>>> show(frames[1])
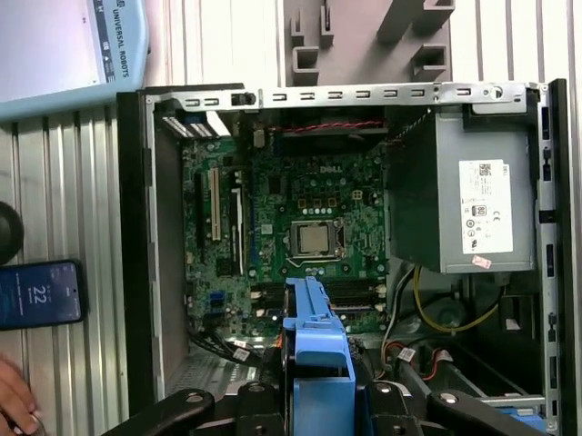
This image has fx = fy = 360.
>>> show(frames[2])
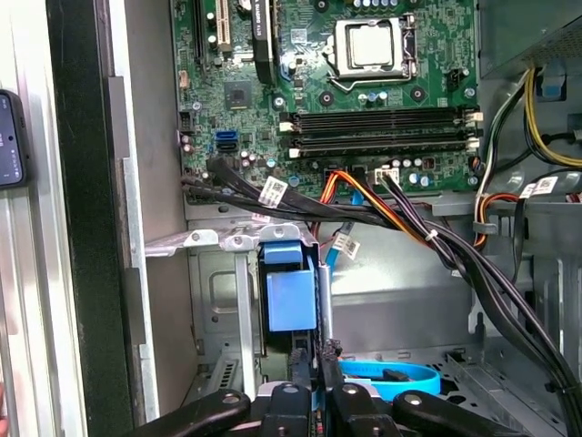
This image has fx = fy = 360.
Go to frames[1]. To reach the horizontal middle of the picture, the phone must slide right.
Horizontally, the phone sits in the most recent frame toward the left.
